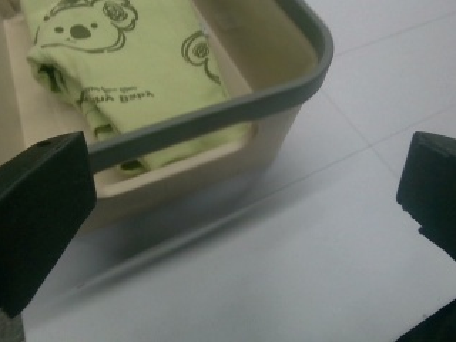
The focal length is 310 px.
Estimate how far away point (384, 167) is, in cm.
22.6
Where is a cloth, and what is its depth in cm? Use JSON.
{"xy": [121, 59], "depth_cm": 21.7}
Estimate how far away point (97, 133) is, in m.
0.197
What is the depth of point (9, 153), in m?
0.187
